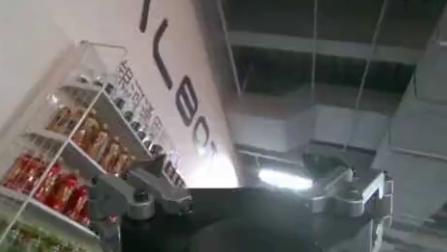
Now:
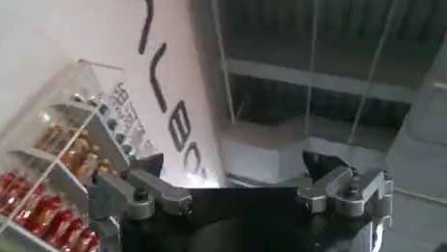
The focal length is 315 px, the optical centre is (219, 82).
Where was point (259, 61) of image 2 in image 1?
[261, 31]
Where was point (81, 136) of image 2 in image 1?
[90, 115]
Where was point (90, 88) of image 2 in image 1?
[95, 69]
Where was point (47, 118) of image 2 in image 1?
[55, 100]
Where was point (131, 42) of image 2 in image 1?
[131, 20]
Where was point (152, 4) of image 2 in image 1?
out of view
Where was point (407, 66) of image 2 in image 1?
[411, 27]
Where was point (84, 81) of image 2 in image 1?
[88, 62]
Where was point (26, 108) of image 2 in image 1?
[34, 91]
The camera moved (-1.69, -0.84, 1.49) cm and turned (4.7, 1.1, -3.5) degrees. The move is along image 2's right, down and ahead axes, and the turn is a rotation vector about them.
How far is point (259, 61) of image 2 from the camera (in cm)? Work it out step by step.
Match in image 1: (261, 31)
Lens distortion: small
Without the rotation = (261, 31) rotated by (-4.7, -1.1, 3.5) degrees = (257, 60)
Parallax in x = 257 - 259 = -2 px, too small to triangulate
Estimated depth ≈ 321.0 cm
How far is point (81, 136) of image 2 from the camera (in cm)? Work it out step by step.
Match in image 1: (90, 115)
Lens distortion: small
Without the rotation = (90, 115) rotated by (-4.7, -1.1, 3.5) degrees = (79, 133)
Parallax in y = 133 - 136 = -3 px, too small to triangulate
Estimated depth ≈ 159.4 cm
